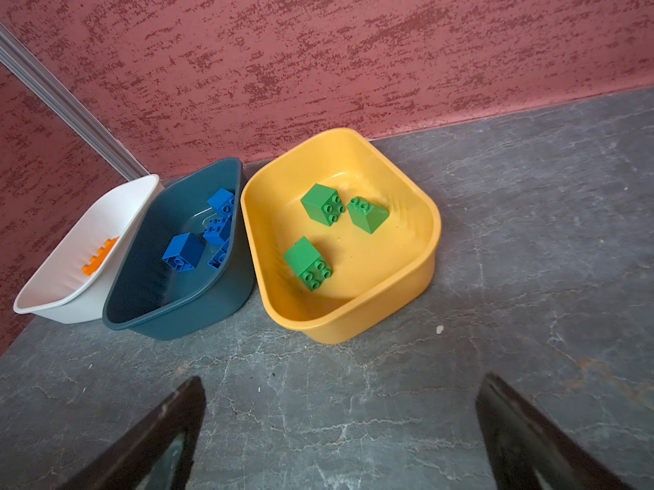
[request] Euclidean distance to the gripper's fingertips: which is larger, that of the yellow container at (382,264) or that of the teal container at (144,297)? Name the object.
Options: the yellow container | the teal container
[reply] the teal container
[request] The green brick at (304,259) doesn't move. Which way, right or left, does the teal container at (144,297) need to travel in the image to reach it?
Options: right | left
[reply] right
